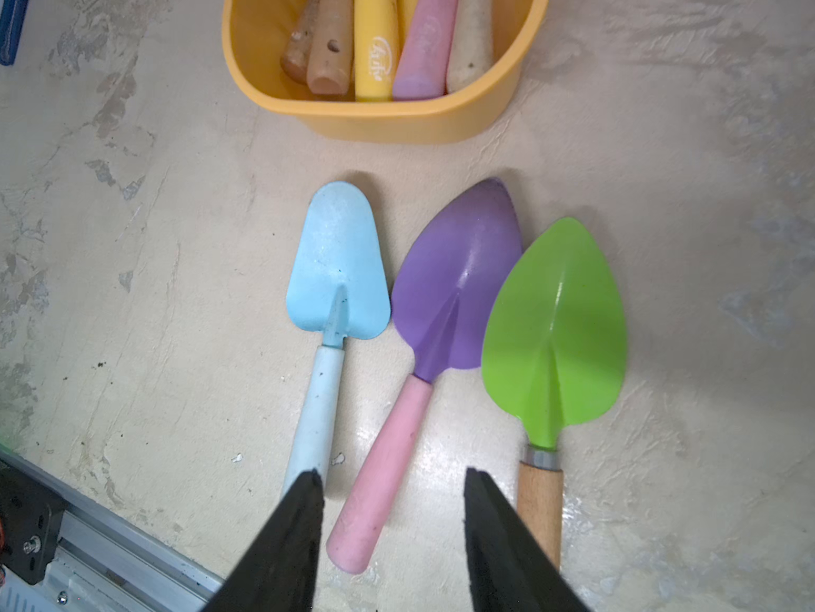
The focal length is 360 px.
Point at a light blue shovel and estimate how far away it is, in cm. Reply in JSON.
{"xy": [335, 299], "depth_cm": 23.8}
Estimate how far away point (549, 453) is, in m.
0.19
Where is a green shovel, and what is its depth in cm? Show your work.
Location: (553, 352)
Opposite edges: (482, 363), (609, 408)
Apparent size = sqrt((609 - 482)^2 + (408 - 363)^2) = 135 px
Physical size: about 7.0 cm
Distance from the camera = focal length * physical size / apparent size = 360 * 7.0 / 135 = 18.7 cm
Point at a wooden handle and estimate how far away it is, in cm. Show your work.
Location: (329, 75)
Opposite edges: (313, 35), (352, 39)
Apparent size = sqrt((352 - 313)^2 + (39 - 35)^2) = 39 px
Physical size: about 2.2 cm
Distance from the camera = focal length * physical size / apparent size = 360 * 2.2 / 39 = 20.3 cm
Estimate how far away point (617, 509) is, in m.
0.19
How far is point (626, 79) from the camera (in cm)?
19.5
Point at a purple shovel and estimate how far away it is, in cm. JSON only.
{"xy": [465, 250], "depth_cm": 20.9}
